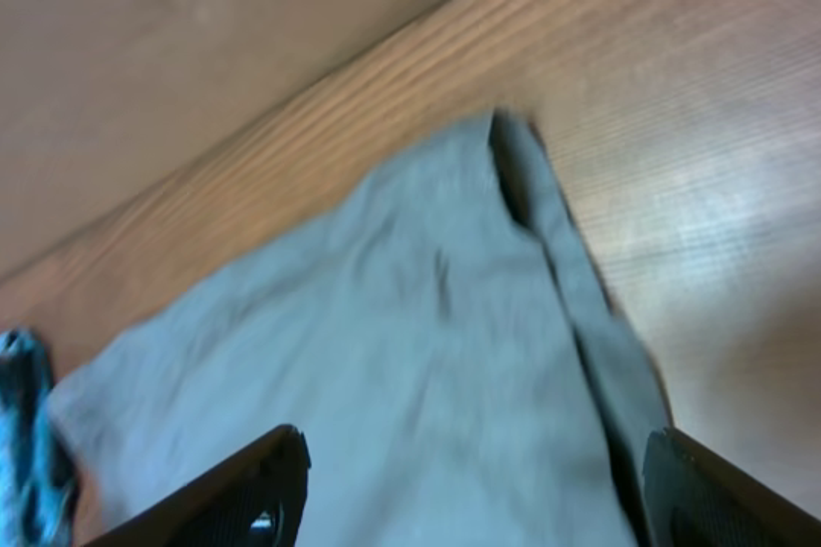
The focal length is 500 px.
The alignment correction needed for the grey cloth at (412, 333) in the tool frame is 37 millimetres left and 82 millimetres down.
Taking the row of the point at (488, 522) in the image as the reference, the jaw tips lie above it.
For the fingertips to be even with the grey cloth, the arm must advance 176 millimetres.
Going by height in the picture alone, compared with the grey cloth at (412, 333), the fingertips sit lower.
